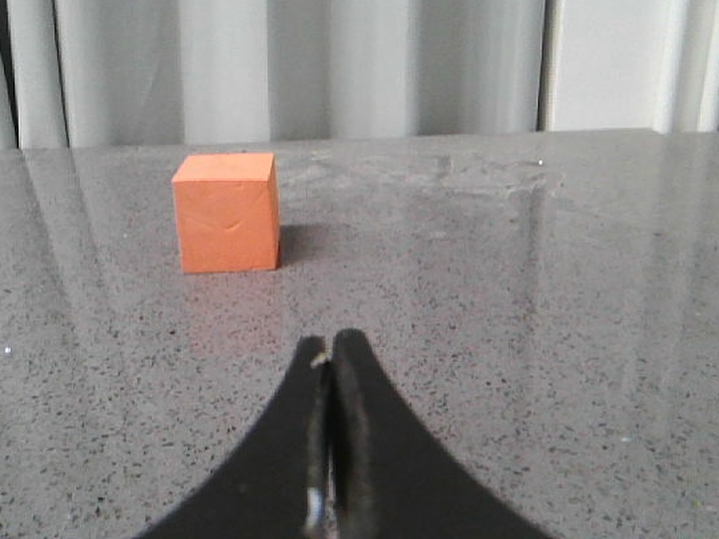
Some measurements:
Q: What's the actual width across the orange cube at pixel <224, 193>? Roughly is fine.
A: 6 cm
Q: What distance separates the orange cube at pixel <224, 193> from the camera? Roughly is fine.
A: 40 cm
